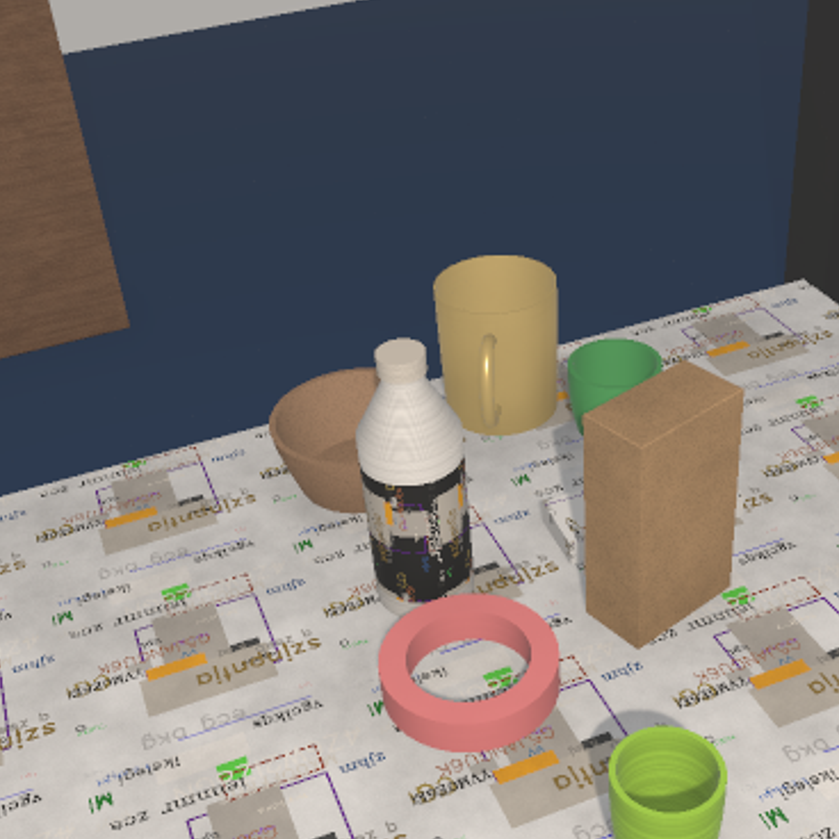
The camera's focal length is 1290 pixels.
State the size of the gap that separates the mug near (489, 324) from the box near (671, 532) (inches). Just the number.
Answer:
6.5
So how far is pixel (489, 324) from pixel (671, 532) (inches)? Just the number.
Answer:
9.7
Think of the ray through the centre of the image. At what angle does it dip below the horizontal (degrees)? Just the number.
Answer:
34
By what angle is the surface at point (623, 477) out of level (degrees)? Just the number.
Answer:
90
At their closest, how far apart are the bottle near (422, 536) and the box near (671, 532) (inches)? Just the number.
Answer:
3.0
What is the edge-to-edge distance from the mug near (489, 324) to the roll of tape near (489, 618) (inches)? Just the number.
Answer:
6.7
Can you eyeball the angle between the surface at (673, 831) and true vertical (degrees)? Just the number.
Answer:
0
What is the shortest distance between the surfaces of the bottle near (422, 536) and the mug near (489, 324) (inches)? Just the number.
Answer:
4.2
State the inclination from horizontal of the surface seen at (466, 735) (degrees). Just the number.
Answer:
89
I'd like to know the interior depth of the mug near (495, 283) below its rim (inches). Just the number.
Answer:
4.2
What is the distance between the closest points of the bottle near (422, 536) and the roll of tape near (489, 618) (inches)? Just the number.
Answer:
0.3
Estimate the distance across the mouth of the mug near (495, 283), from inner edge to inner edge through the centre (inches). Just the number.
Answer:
3.6
